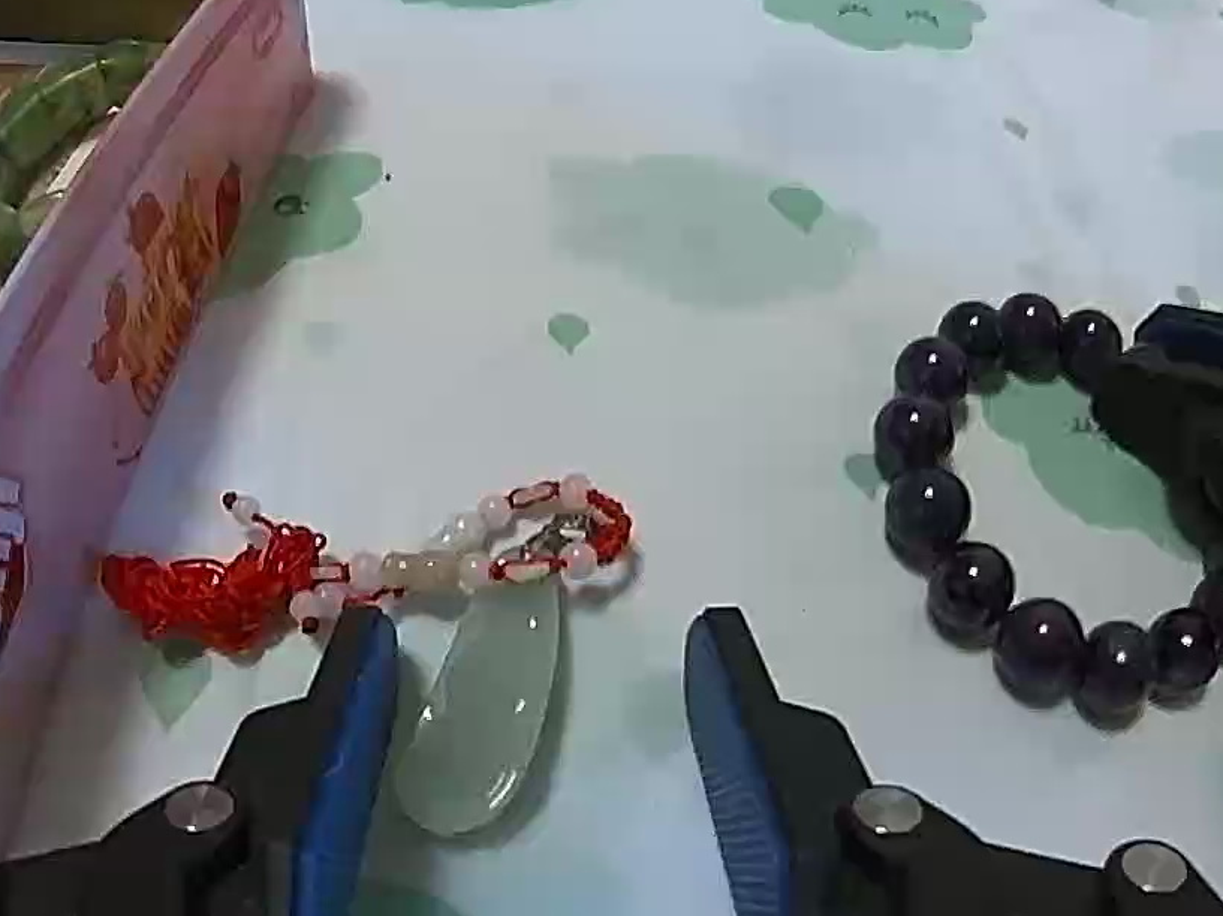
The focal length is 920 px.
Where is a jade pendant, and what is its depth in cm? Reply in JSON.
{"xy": [463, 765], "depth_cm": 11.3}
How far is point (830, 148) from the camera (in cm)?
19.3
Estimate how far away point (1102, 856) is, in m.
0.10
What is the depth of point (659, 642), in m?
0.13
